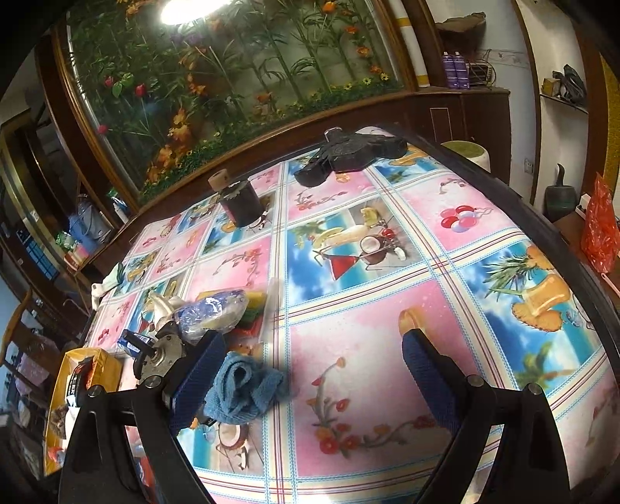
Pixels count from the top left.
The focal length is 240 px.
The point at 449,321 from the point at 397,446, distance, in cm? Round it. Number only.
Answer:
9
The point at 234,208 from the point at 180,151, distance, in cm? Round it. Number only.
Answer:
114
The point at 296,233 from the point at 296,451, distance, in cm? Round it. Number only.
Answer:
24
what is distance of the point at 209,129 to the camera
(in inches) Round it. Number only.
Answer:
42
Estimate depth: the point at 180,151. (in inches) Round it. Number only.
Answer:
43
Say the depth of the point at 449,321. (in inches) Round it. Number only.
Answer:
6
